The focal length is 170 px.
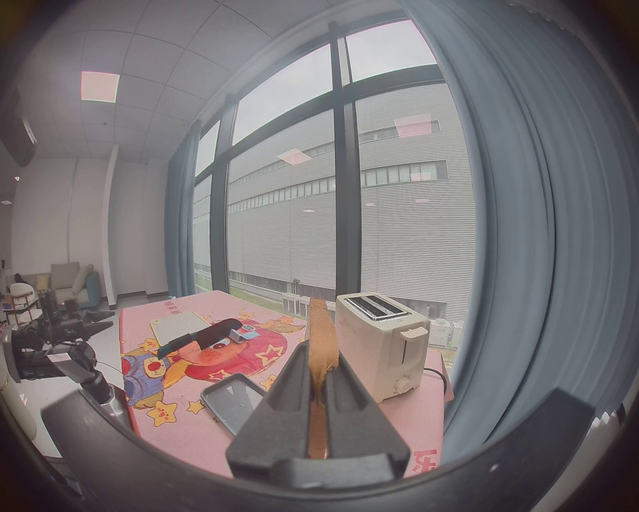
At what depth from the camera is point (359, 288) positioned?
0.905 meters

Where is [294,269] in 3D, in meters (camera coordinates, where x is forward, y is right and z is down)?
(1.207, -0.158, 0.092)

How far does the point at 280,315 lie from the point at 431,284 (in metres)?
0.686

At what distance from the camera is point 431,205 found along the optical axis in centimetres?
67.9

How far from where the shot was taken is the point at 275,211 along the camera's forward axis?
1.280 m

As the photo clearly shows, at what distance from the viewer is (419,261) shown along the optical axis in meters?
0.730

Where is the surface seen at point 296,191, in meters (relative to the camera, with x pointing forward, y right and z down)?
(1.150, -0.142, -0.447)

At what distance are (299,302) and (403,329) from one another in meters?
1.001

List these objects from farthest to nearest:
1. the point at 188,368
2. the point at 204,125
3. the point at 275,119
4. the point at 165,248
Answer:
the point at 165,248 > the point at 204,125 > the point at 275,119 > the point at 188,368

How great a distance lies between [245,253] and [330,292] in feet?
3.036

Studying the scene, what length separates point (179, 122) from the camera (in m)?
1.766

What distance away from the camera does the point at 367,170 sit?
84.2 centimetres

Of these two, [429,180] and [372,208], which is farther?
[372,208]

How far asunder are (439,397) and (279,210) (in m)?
1.300

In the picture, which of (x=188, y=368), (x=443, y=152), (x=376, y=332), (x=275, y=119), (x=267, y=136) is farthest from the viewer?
(x=267, y=136)

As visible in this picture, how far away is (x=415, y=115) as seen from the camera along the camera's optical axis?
662mm

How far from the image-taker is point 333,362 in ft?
0.226

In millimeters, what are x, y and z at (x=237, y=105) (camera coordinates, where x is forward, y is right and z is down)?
(1608, -991, -1875)

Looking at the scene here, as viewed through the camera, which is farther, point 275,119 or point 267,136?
point 267,136

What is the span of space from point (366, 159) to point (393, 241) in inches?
18.20

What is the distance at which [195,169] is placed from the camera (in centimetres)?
196.8

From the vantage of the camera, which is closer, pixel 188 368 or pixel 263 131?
pixel 188 368

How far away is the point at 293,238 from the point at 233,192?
0.983 m
